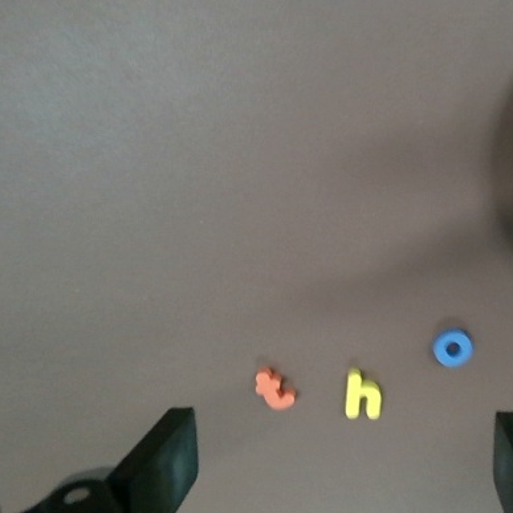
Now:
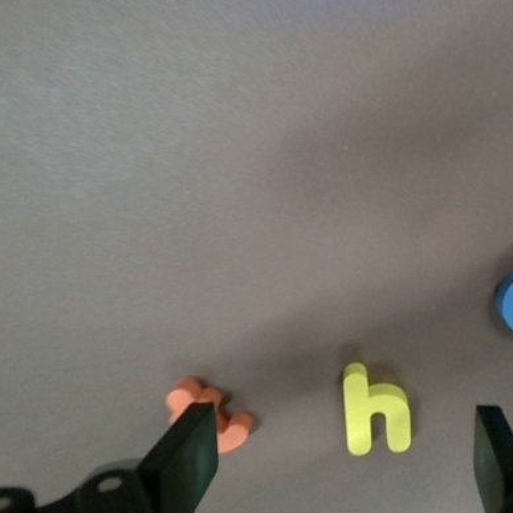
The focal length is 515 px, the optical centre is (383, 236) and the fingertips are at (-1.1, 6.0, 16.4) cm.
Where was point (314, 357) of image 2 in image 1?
[334, 362]
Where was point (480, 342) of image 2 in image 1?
[422, 365]
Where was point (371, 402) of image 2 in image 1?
[362, 390]
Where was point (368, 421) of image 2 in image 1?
[358, 400]
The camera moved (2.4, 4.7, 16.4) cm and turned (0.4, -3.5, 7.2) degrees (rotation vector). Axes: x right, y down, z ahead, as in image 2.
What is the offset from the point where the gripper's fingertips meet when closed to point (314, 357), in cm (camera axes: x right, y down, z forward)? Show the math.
In image 1: (334, 362)
Lens distortion: small
With the camera's turn undone = (334, 362) rotated by (-0.4, 3.5, -7.2) degrees = (382, 369)
Disparity in x = 382 − 314 = 68 px
Pixels from centre = 382 − 383 = -1 px
Depth = (focal length × move right − pixels from centre × move ahead) / disparity = (515 × 2.4 − (-1) × 16.4) / 68 = (1236 − (-16.4)) / 68 = 1252.4 / 68 = 18.4 cm
Right of the camera = (x − centre x) × depth / focal length = (314 − 383) × 18.4 / 515 = -2.5 cm
Down from the camera = (y − centre y) × depth / focal length = (357 − 236) × 18.4 / 515 = 4.3 cm
Offset = (right, down, depth) − fingertips = (-2.5, 4.3, 18.4) − (-1.1, 6.0, 16.4) = (-1.4, -1.7, 2.0) cm
Between the fingers? no
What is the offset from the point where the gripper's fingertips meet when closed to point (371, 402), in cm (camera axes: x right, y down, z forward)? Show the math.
In image 1: (362, 390)
Lens distortion: small
With the camera's turn undone = (362, 390) rotated by (-0.4, 3.5, -7.2) degrees = (413, 393)
Disparity in x = 413 − 371 = 42 px
Pixels from centre = 413 − 383 = 30 px
Depth = (focal length × move right − pixels from centre × move ahead) / disparity = (515 × 2.4 − 30 × 16.4) / 42 = (1236 − 492) / 42 = 744 / 42 = 17.7 cm
Right of the camera = (x − centre x) × depth / focal length = (371 − 383) × 17.7 / 515 = -0.4 cm
Down from the camera = (y − centre y) × depth / focal length = (402 − 236) × 17.7 / 515 = 5.7 cm
Offset = (right, down, depth) − fingertips = (-0.4, 5.7, 17.7) − (-1.1, 6.0, 16.4) = (0.7, -0.3, 1.3) cm
Between the fingers? maybe
